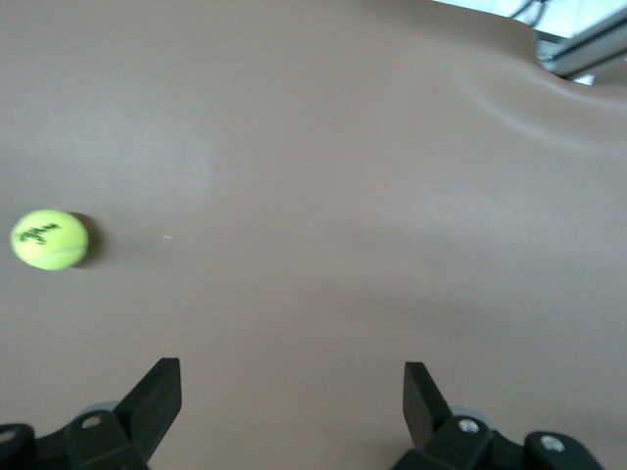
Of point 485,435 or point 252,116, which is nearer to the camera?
point 485,435

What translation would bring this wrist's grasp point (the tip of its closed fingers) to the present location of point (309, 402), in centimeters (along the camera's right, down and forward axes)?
(0.0, 16.2, 35.3)

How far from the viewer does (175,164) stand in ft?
1.540

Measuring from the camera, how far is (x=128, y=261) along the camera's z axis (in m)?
0.478

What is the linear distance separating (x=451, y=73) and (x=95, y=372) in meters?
0.600

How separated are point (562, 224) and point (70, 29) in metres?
0.673

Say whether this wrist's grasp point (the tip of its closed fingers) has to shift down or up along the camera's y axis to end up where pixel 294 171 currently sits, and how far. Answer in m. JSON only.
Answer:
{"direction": "up", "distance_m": 0.148}

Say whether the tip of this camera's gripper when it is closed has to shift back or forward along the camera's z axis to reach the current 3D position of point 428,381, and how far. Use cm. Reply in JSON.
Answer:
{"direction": "back", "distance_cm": 3.1}

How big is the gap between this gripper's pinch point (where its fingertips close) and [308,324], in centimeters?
34.4

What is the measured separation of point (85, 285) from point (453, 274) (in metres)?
0.478

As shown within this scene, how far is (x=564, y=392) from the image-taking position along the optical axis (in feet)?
1.795

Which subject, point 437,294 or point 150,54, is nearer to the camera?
point 150,54

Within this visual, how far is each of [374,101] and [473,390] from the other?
16.54 inches

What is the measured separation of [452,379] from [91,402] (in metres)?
0.487

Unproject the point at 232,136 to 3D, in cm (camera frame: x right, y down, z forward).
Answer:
(-10.4, -12.8, 47.1)

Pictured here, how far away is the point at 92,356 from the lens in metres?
0.487

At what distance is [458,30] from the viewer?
0.479 meters

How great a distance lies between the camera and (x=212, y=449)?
513 millimetres

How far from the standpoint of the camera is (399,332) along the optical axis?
51.6cm

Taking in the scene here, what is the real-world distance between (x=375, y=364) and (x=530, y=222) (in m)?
0.287

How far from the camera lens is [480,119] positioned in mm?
494

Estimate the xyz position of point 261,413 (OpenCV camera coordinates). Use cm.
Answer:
(-7.5, 23.7, 51.3)

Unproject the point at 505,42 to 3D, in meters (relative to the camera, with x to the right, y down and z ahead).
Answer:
(0.243, -0.254, 0.485)

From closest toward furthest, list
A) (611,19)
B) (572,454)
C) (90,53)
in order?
1. (572,454)
2. (611,19)
3. (90,53)

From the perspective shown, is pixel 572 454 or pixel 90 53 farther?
pixel 90 53

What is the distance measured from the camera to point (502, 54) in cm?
48.7

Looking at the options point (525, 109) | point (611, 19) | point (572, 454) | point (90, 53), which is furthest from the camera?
point (525, 109)
